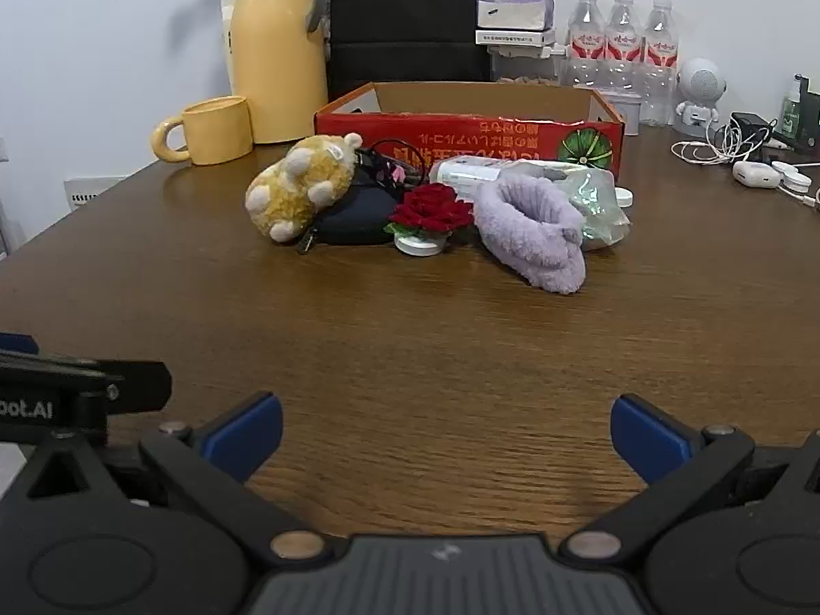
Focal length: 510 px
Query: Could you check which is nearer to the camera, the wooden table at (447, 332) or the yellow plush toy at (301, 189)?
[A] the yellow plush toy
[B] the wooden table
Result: B
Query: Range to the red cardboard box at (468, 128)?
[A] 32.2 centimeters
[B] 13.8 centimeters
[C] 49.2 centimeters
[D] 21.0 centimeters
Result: C
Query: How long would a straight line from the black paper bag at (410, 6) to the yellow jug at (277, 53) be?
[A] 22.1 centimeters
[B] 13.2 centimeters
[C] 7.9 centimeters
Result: A
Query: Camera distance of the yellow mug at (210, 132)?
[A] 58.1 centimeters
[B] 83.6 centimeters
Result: A
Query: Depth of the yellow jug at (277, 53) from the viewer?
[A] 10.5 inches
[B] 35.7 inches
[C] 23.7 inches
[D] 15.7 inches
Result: C
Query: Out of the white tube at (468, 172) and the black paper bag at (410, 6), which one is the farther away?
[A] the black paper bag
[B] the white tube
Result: A
